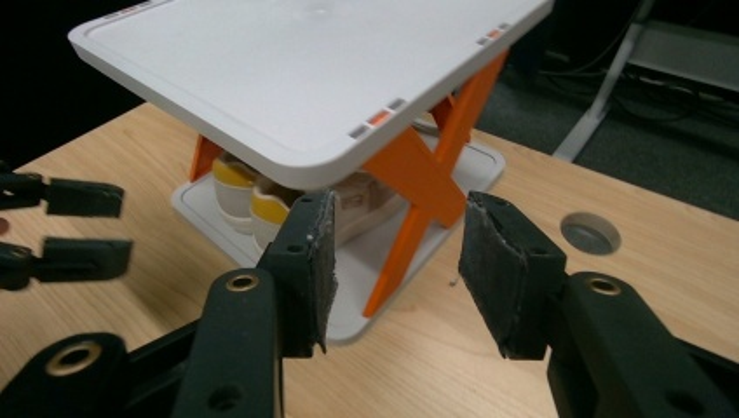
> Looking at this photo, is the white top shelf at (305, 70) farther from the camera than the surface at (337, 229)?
No
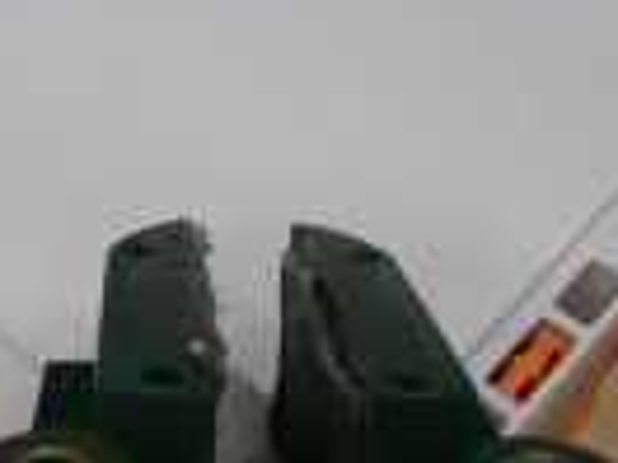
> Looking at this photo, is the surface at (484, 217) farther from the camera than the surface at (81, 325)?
Yes
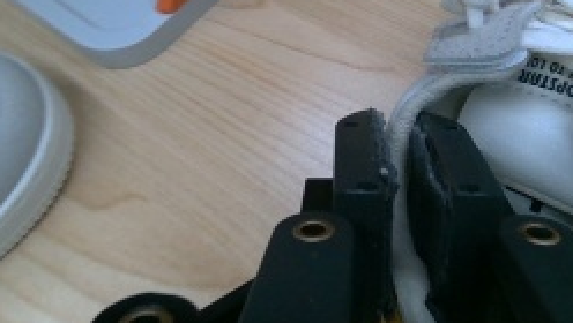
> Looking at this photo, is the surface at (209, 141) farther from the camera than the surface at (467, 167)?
Yes
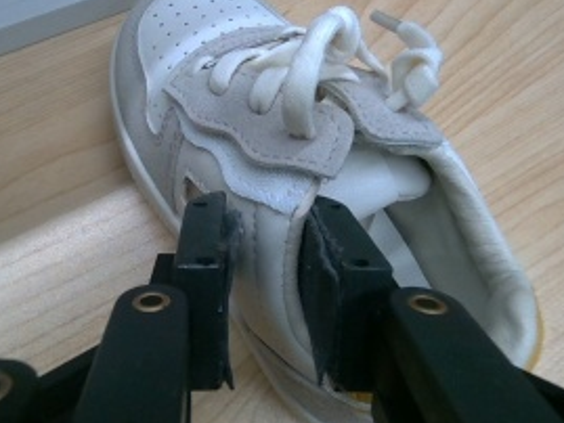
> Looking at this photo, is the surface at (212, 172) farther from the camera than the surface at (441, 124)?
No
